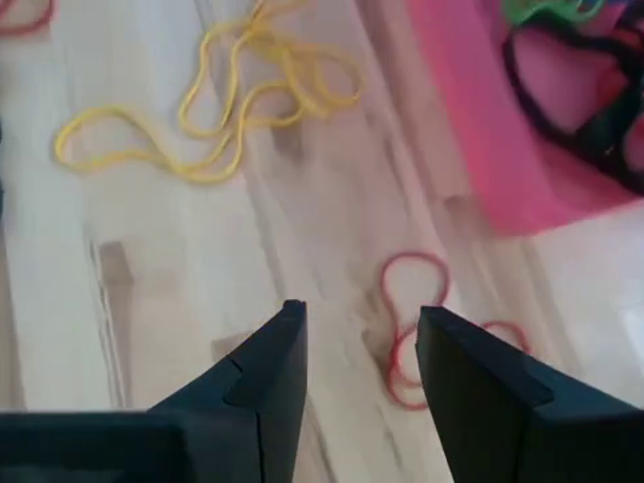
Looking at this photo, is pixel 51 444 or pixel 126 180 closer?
pixel 51 444

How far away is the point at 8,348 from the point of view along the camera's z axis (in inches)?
8.14

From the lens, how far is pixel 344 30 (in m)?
0.265

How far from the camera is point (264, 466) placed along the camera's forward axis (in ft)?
0.207

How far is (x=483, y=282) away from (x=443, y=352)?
16.1cm

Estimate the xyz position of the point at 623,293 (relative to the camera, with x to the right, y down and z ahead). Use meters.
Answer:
(0.168, 0.029, 0.239)

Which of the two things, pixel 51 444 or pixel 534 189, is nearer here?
pixel 51 444

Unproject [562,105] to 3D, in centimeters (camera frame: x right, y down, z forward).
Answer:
(14.8, -8.4, 26.5)

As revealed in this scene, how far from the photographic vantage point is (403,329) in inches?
8.84

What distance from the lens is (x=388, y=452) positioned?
20.9 cm

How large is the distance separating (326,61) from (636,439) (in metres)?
0.253

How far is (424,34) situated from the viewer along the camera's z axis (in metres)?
0.269

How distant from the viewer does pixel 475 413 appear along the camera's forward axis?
73 millimetres

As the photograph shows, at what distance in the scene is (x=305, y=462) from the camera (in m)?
0.205

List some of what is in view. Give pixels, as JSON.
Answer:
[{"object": "red band", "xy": [405, 315]}]

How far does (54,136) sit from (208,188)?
0.088 meters

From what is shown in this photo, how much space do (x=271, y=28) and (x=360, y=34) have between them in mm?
54

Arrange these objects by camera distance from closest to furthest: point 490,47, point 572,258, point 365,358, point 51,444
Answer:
point 51,444 < point 365,358 < point 572,258 < point 490,47
